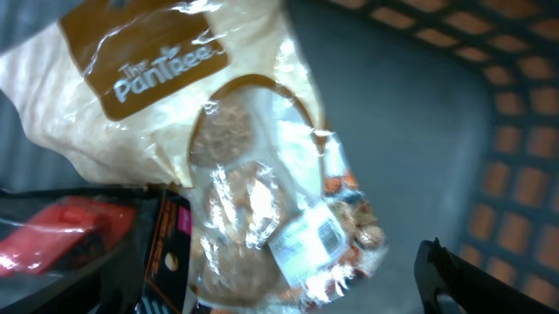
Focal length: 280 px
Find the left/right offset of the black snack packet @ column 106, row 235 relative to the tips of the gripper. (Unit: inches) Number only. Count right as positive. -3.6
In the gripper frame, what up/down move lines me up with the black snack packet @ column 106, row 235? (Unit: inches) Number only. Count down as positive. 1.2
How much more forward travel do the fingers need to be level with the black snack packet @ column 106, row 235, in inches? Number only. 1.7
